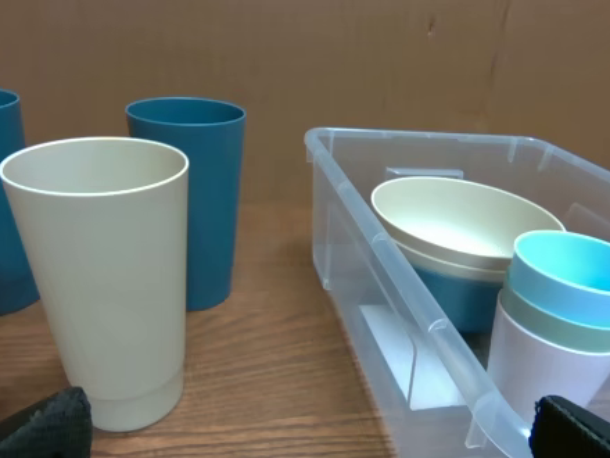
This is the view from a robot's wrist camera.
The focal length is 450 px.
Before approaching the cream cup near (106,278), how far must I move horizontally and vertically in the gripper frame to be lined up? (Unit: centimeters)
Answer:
left 10.1 and down 3.6
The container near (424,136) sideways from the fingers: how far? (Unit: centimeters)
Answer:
right 11.6
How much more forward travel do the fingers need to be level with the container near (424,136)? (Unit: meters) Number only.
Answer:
0.409
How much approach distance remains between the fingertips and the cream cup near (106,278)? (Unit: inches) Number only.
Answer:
4.7
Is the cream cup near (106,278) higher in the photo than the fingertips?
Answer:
yes
